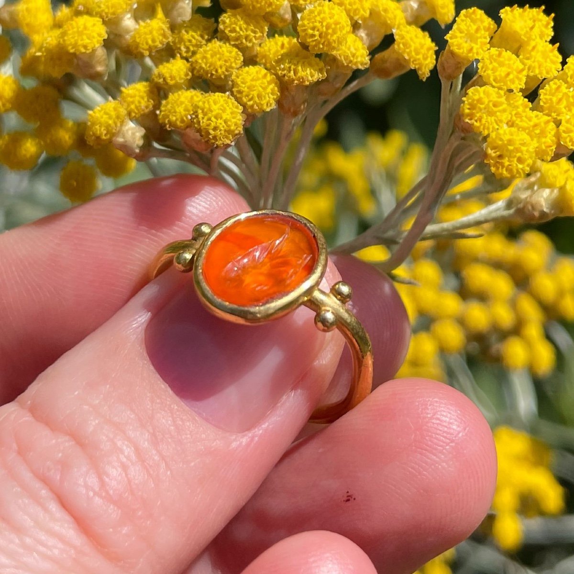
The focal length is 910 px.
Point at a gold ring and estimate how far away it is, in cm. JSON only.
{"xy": [272, 283], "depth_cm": 7.7}
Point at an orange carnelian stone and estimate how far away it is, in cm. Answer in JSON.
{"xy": [259, 259], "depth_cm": 7.7}
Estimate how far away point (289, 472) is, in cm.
9.2
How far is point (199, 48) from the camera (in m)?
0.081
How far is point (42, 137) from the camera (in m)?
0.086
